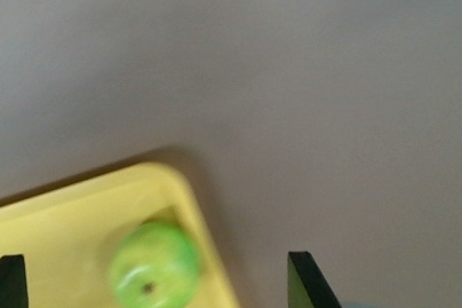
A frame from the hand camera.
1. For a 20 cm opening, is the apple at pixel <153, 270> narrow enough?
yes
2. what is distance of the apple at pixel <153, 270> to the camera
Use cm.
38.2 cm
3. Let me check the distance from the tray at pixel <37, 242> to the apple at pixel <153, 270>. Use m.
0.143 m
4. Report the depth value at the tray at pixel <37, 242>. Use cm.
45.1 cm
